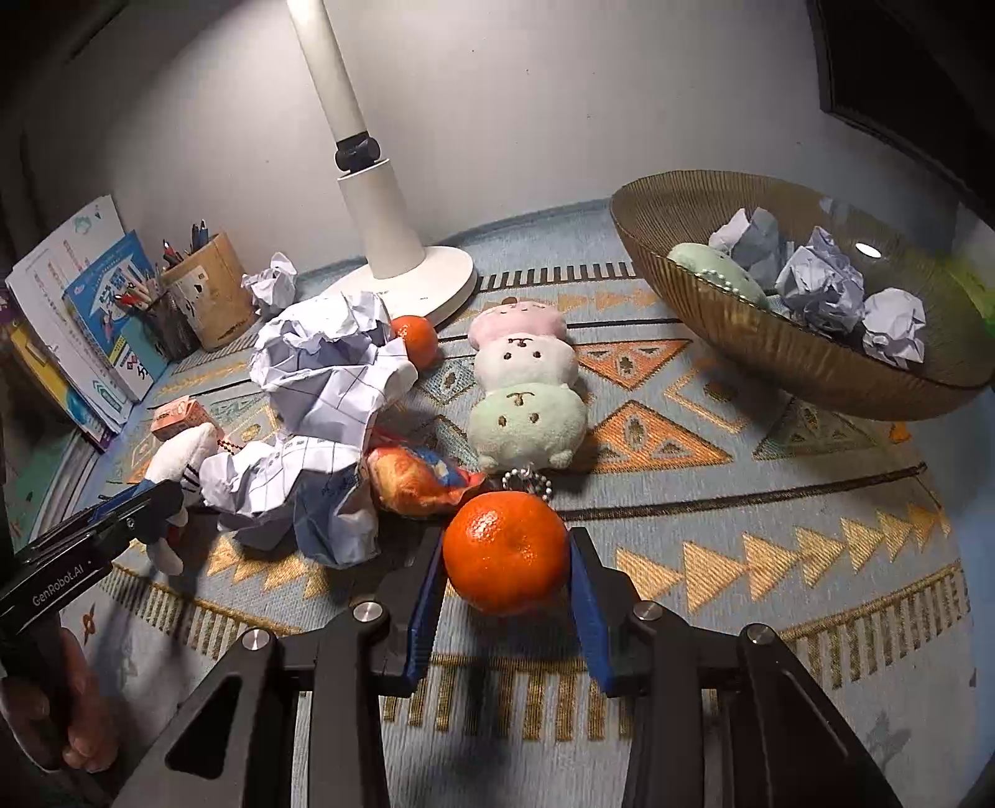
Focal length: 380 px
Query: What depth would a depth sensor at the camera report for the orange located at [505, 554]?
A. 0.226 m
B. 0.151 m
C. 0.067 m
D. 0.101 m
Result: D
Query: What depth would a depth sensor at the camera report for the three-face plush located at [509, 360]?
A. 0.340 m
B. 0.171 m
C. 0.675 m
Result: B
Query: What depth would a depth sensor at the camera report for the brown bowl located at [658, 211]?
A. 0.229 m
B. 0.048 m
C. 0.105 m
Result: A
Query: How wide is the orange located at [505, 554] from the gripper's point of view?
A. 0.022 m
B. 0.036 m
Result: B
